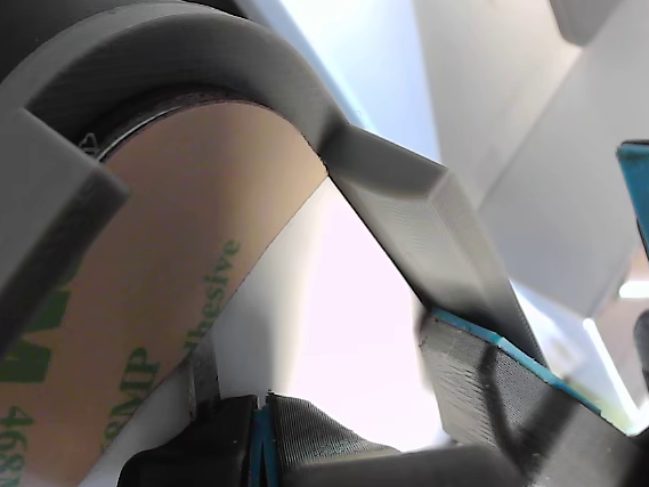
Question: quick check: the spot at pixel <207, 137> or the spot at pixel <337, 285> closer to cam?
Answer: The spot at pixel <207, 137>

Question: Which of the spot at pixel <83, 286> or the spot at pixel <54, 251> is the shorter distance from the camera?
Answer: The spot at pixel <54, 251>

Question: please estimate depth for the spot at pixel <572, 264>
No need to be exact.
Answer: 32 centimetres

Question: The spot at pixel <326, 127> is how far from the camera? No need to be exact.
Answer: 12 centimetres

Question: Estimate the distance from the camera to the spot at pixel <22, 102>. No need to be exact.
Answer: 9 centimetres

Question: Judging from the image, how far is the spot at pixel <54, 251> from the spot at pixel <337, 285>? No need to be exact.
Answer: 7 centimetres

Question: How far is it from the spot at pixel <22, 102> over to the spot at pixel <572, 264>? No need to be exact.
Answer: 27 centimetres

